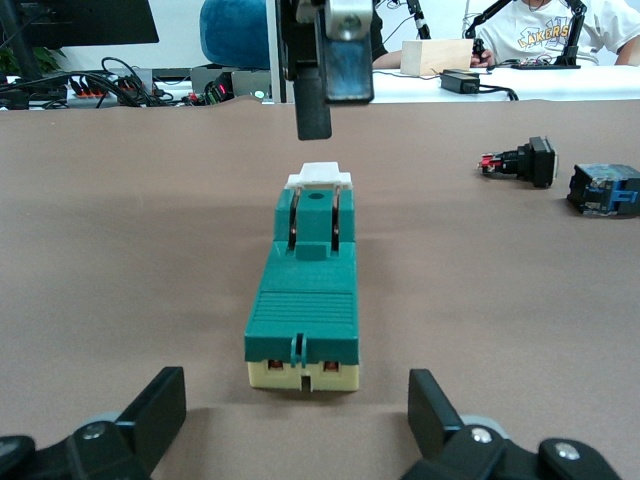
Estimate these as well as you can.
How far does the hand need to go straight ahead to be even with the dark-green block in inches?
Around 0.2 inches.

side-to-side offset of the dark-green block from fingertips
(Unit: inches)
0.1 inches right.

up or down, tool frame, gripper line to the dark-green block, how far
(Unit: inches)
1.7 inches up.

